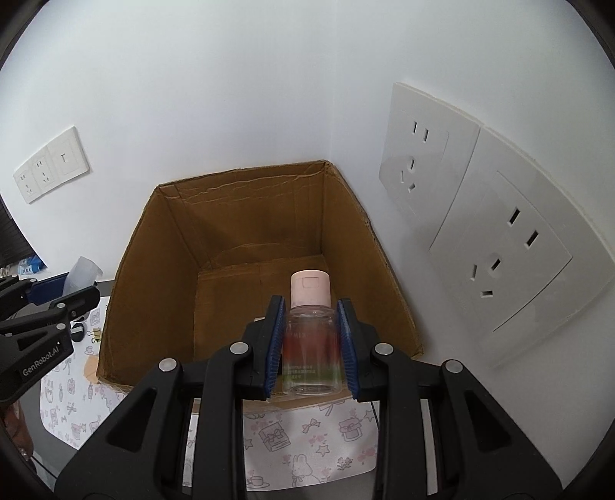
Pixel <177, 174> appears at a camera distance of 314 mm.
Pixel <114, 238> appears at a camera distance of 367 mm.
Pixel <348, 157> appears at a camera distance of 272 mm.
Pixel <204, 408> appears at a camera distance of 47 mm.
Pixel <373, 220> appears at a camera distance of 235 mm.
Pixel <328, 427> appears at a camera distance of 271 mm.
